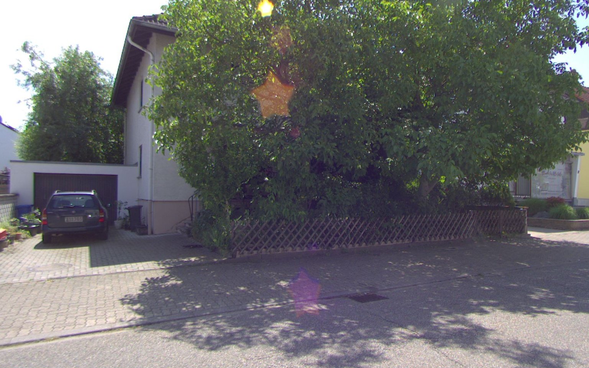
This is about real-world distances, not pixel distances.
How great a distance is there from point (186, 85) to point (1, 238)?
713 cm

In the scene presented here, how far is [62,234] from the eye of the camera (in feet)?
37.3

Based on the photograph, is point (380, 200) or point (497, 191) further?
point (497, 191)

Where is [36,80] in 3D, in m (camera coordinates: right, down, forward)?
(-12.01, -4.65, 17.90)

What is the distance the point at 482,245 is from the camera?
10302mm

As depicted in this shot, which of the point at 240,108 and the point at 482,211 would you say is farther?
the point at 482,211

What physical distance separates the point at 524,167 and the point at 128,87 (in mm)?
18156

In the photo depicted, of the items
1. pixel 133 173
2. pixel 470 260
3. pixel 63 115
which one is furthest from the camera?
pixel 63 115

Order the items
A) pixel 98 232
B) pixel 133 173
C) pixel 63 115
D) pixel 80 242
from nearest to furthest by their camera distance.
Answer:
1. pixel 80 242
2. pixel 98 232
3. pixel 133 173
4. pixel 63 115

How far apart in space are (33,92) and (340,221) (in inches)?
655

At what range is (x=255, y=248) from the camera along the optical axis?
859 cm

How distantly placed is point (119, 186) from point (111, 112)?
927cm

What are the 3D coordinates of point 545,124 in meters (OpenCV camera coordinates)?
(6.60, -1.51, 9.78)

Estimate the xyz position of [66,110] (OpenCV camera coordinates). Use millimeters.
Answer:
(-10820, -3365, 18226)

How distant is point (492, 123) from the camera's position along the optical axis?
954 centimetres

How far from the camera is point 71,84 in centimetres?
1862

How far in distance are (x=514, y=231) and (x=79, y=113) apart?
1970 centimetres

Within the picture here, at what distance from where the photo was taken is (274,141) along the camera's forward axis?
8.09m

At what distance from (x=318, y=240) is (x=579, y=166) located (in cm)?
2916

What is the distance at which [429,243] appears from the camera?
34.5 feet

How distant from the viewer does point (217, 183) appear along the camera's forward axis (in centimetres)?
865

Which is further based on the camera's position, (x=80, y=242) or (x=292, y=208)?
(x=80, y=242)

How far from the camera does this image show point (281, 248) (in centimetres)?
894
